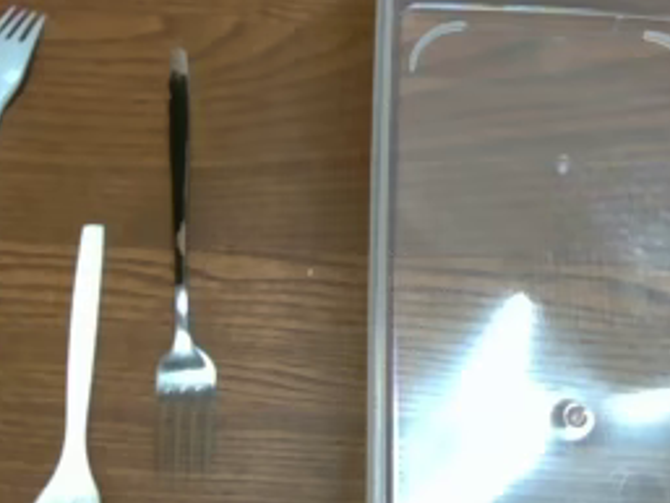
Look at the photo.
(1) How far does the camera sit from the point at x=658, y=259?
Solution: 38.2 centimetres
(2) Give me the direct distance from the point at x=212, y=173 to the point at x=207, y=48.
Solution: 6.7 centimetres
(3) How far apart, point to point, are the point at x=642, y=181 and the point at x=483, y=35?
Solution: 10.6 centimetres
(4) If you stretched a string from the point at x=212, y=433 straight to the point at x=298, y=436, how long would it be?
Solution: 3.6 centimetres
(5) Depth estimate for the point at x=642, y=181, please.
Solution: 39.6 centimetres
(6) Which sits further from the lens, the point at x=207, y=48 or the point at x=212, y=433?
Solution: The point at x=207, y=48
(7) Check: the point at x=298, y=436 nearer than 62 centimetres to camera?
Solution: Yes
